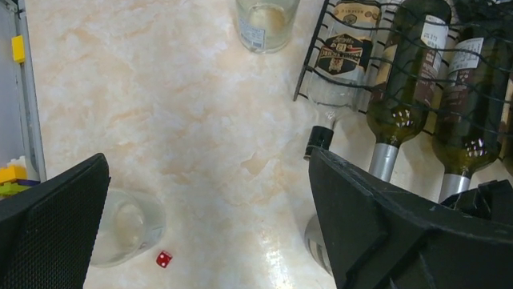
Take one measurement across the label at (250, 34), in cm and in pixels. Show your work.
Physical span ≈ 4.2 cm
Endpoints: (239, 29), (264, 42)
Span in pixels = √((264 - 239)² + (42 - 29)²) = 28 px
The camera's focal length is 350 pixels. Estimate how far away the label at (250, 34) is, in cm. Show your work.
Distance = focal length × physical span / span in pixels = 350 × 4.2 / 28 = 52.5 cm
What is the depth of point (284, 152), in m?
0.524
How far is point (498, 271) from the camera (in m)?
0.055
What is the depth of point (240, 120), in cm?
54.4
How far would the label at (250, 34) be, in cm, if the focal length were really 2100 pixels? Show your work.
Distance = focal length × physical span / span in pixels = 2100 × 4.2 / 28 = 315.0 cm
